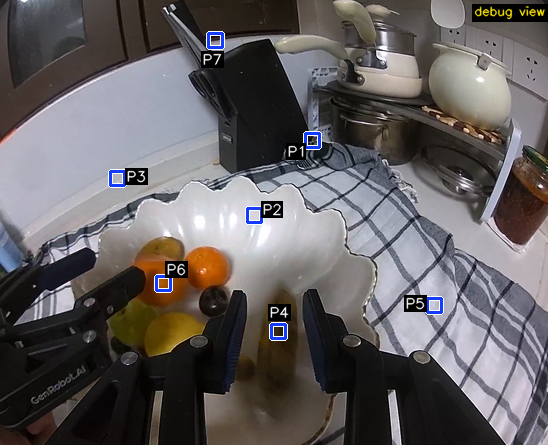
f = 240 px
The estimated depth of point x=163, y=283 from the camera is 16.5 cm.
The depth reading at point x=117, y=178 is 38.0 cm.
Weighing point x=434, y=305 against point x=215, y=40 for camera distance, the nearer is point x=434, y=305.
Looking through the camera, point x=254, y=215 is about 26.3 cm away.
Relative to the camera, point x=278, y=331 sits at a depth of 17.5 cm.
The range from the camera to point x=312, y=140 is 43.7 cm.
